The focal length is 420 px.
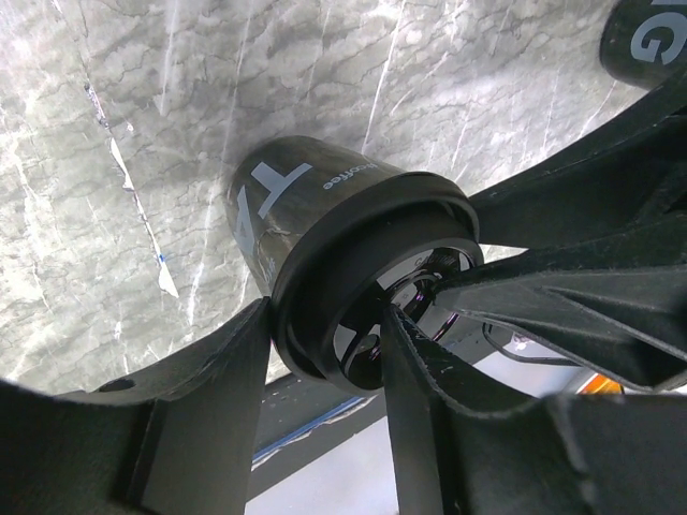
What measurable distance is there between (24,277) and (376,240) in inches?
6.08

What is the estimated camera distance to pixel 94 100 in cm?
15.7

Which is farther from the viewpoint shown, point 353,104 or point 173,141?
point 353,104

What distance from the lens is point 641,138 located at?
129 mm

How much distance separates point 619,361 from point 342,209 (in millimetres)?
109

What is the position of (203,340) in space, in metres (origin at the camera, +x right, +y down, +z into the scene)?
(-0.034, 0.020, 0.103)

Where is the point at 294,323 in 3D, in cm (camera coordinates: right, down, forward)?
(-1.5, 2.0, 13.5)

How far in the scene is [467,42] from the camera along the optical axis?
235 mm

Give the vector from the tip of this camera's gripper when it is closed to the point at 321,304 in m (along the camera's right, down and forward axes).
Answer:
(0.000, -0.004, -0.022)

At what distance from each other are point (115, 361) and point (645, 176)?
0.251 metres

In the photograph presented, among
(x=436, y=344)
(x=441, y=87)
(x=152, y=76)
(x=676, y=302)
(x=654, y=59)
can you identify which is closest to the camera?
(x=436, y=344)

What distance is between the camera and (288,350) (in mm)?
138

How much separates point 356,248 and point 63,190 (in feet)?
0.414

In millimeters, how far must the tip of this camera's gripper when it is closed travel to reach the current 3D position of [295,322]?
17

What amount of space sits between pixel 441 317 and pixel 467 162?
160 mm

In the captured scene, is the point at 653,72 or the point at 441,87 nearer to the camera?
the point at 441,87

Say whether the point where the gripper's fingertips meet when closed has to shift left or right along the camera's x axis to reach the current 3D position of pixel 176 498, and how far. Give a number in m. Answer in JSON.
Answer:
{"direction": "left", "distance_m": 0.022}

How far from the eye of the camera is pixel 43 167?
0.160 metres

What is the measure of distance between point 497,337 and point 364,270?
36.6cm

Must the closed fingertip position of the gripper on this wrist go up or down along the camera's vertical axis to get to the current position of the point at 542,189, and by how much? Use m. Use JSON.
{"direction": "up", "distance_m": 0.043}

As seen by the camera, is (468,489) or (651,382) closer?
(468,489)

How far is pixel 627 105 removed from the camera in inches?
14.13

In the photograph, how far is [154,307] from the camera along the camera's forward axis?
21.8 cm

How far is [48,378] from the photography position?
207 millimetres

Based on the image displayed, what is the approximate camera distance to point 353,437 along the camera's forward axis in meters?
0.401

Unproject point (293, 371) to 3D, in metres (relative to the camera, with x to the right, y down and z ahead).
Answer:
(-0.017, 0.038, 0.145)

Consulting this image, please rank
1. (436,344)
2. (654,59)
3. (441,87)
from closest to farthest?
(436,344), (441,87), (654,59)
